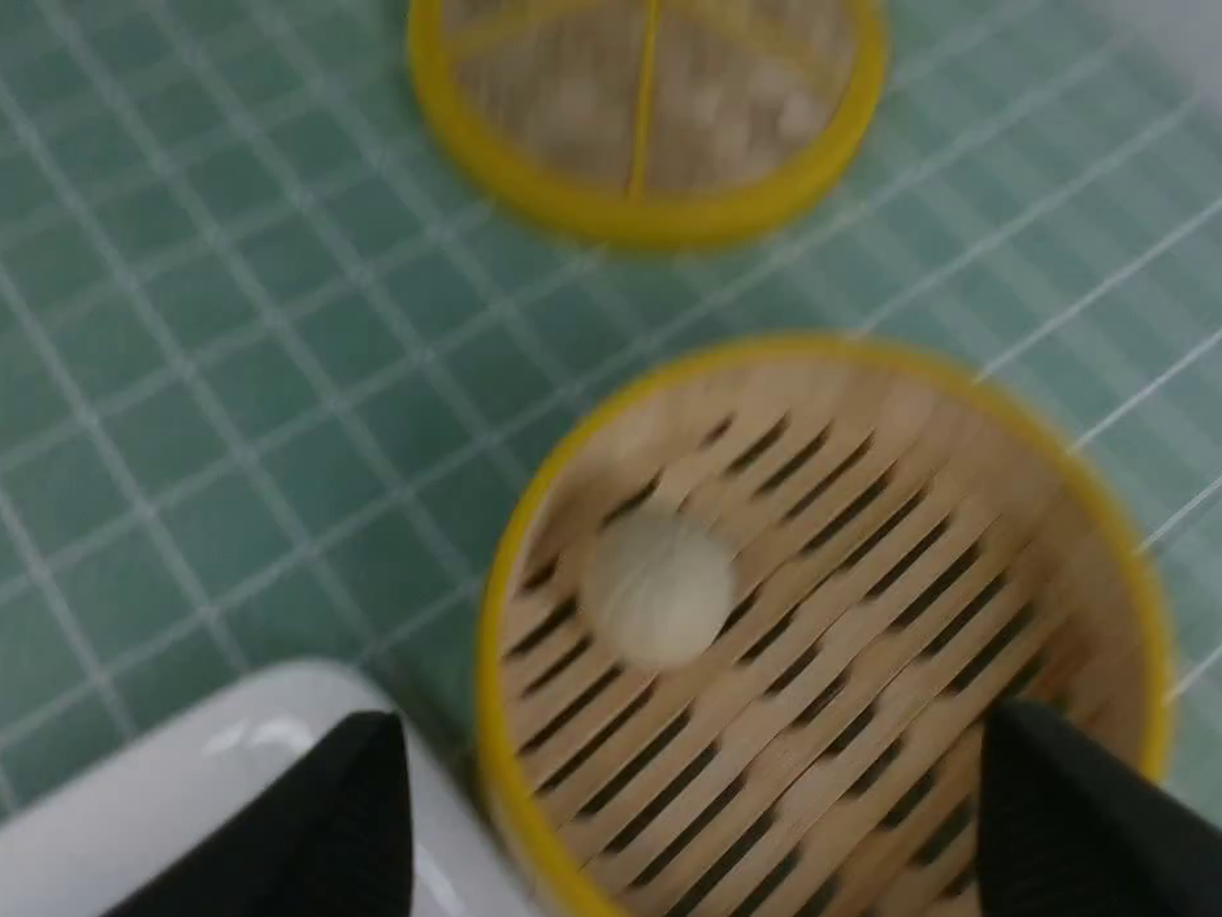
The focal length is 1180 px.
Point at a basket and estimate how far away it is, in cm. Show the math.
Position in the image: (729, 795)
Opposite edges: (480, 640), (1165, 630)
Size in the image = √((1165 - 480)² + (640 - 630)²) = 685 px
Real size ≈ 22.1 cm
Depth = focal length × real size / size in the image = 1180 × 22.1 / 685 = 38.1 cm
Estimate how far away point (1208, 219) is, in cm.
58.8
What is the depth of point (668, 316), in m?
0.52
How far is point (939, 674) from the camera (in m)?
0.43
